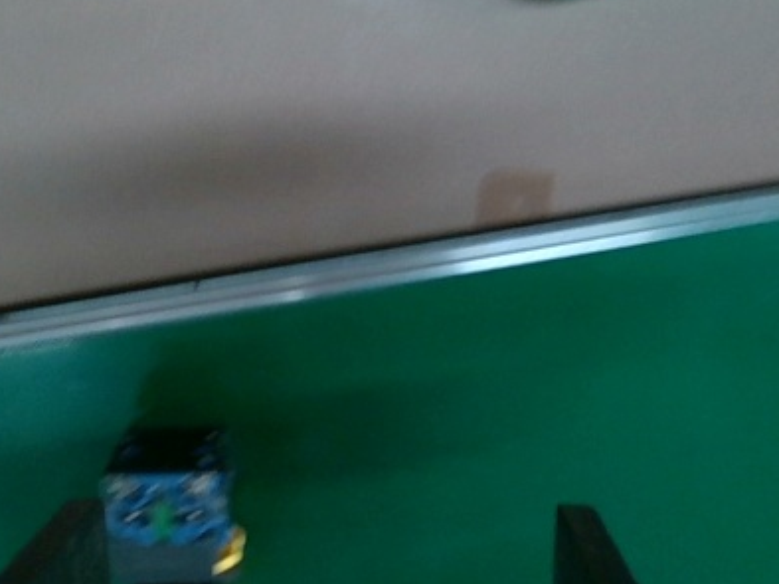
In this image, how far are the gripper's fingertips from the button at pixel (x=167, y=555)? Tell me briefly.
The gap from the gripper tips to the button at pixel (x=167, y=555) is around 9.6 centimeters.
